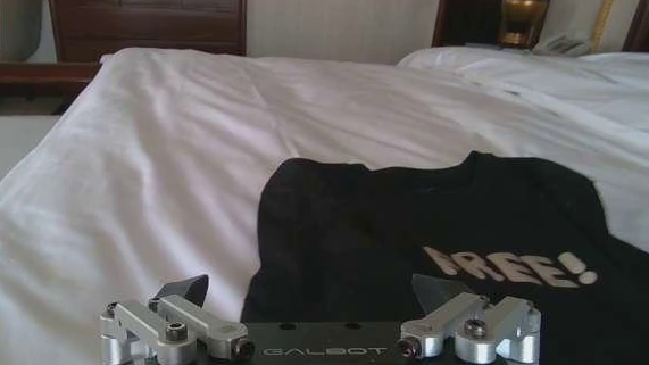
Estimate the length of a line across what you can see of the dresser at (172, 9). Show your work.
Actual size ~ 112.7 cm
Endpoints: (51, 13), (245, 8)
Apparent size = sqrt((245 - 51)**2 + (13 - 8)**2) = 194 px
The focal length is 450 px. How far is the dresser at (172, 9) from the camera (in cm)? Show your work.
Distance = focal length * actual size / apparent size = 450 * 112.7 / 194 = 261.4 cm
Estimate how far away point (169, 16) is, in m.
2.700
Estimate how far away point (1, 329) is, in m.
0.305
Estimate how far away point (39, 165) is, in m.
0.612
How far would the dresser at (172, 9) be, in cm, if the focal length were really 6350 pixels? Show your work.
Distance = focal length * actual size / apparent size = 6350 * 112.7 / 194 = 3688.9 cm
